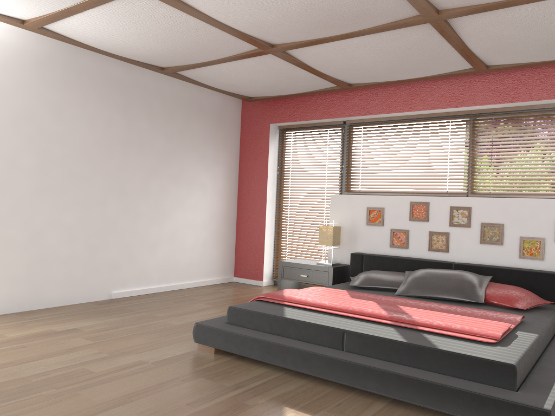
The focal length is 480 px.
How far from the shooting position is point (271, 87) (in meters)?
5.22

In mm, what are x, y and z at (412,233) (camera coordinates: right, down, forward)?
(1389, 260, 4958)

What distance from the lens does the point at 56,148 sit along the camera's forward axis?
14.6 ft

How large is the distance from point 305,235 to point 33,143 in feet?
10.5

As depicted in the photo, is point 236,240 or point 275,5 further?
point 236,240

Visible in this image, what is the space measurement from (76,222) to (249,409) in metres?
2.99

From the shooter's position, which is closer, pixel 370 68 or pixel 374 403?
pixel 374 403

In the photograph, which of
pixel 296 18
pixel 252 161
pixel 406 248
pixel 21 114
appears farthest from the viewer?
pixel 252 161

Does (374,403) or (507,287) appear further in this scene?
(507,287)

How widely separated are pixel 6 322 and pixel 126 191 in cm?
174

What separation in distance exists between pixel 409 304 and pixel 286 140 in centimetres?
332

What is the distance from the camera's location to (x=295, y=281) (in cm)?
560

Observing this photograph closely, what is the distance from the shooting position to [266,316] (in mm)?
3167

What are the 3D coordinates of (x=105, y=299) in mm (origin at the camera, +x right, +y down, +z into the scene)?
(-1752, 938, 4910)

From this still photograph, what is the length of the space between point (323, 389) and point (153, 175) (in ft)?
11.2

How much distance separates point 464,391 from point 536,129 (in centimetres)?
322

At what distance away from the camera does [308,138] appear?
615 centimetres

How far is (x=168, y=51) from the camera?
4.14 m

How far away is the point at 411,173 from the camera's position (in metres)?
5.34

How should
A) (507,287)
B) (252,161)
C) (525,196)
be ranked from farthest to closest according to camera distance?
(252,161) > (525,196) > (507,287)

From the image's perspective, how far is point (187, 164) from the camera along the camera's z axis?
5757 millimetres

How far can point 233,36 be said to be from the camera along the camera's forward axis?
3.86 meters

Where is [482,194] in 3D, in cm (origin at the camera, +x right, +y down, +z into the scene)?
(207, -14, 486)
